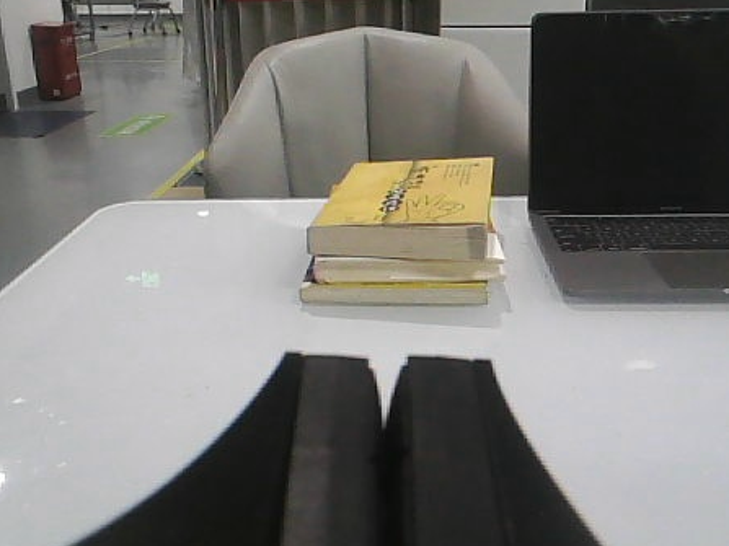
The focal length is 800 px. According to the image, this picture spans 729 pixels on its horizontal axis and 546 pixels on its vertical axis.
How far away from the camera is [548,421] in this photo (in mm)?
486

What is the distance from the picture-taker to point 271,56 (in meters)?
1.156

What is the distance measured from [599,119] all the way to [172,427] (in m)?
0.531

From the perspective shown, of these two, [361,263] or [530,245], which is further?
[530,245]

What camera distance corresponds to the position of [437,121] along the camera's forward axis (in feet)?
3.826

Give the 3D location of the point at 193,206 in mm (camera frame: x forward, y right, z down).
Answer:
(913, -194, -76)

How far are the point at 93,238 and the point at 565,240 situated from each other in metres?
0.464

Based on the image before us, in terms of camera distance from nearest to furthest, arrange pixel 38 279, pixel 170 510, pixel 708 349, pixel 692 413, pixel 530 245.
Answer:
pixel 170 510 < pixel 692 413 < pixel 708 349 < pixel 38 279 < pixel 530 245

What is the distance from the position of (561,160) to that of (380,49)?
464 millimetres

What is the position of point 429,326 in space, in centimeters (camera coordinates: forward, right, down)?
(61.0, 5.0, 4.1)

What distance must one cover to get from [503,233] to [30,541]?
0.525 m

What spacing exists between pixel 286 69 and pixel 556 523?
3.663ft

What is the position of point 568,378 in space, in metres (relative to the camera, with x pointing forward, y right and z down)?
(0.532, 0.135, 0.070)

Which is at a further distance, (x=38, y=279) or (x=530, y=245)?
(x=530, y=245)

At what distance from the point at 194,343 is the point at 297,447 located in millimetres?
516

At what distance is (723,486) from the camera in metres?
0.424

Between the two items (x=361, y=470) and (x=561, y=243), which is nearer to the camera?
(x=361, y=470)

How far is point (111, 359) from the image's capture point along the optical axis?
0.576 meters

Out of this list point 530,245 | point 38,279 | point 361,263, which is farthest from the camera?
point 530,245

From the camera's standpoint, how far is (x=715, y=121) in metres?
0.797

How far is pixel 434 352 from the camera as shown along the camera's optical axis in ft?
1.879

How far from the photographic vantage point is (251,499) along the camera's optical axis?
8.3cm

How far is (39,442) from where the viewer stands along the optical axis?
19.03 inches
